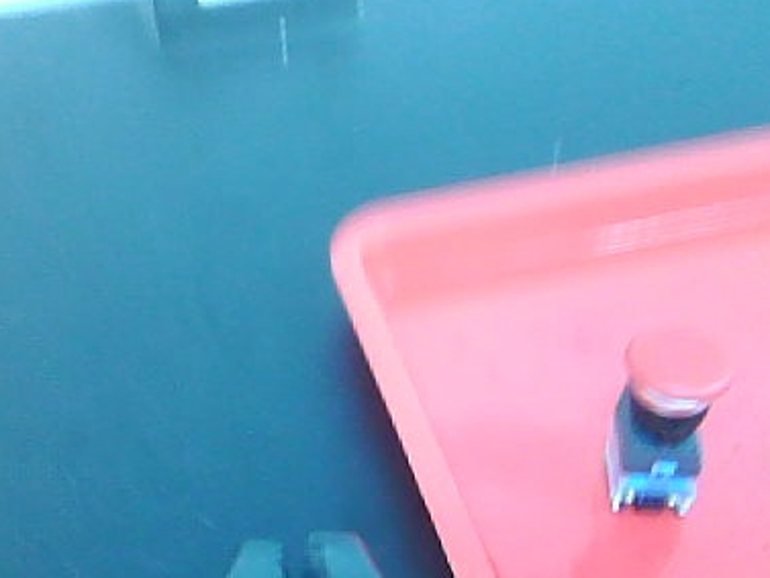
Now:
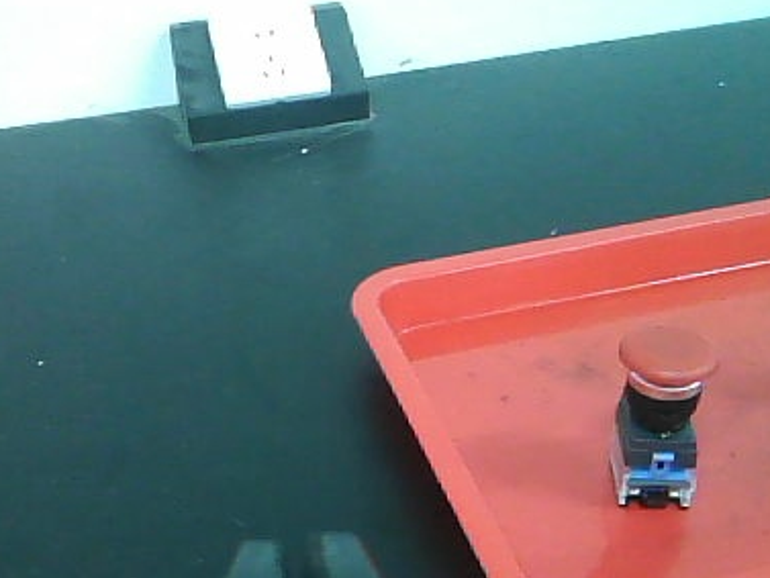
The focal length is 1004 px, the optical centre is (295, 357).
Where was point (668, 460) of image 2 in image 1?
[669, 471]
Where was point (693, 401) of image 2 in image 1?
[700, 416]
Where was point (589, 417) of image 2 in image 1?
[585, 401]
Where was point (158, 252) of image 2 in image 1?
[122, 181]
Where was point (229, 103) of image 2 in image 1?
[203, 0]
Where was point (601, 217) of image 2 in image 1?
[607, 146]
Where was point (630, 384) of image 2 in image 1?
[633, 392]
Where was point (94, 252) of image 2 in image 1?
[52, 179]
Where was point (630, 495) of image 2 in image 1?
[624, 502]
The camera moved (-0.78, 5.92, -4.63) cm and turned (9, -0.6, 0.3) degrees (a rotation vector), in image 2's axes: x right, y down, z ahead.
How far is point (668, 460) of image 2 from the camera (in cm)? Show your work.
Same point in image 1: (669, 471)
Lens distortion: small
Corrected for the turn = (669, 471) rotated by (-9, 0.6, -0.3) degrees = (694, 634)
Disparity in y = 634 - 460 = 174 px
Pixels from centre = 634 - 357 = 277 px
Depth = (focal length * move down - pixels from centre * move ahead) / disparity = (1004 * 5.92 - 277 * (-4.63)) / 174 = (5943.68 - (-1282.51)) / 174 = 7226.19 / 174 = 41.5 cm
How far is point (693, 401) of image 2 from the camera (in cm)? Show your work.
Same point in image 1: (700, 416)
Lens distortion: small
Corrected for the turn = (700, 416) rotated by (-9, 0.6, -0.3) degrees = (722, 575)
Disparity in y = 575 - 401 = 174 px
Pixels from centre = 575 - 357 = 218 px
Depth = (focal length * move down - pixels from centre * move ahead) / disparity = (1004 * 5.92 - 218 * (-4.63)) / 174 = (5943.68 - (-1009.34)) / 174 = 6953.02 / 174 = 40.0 cm
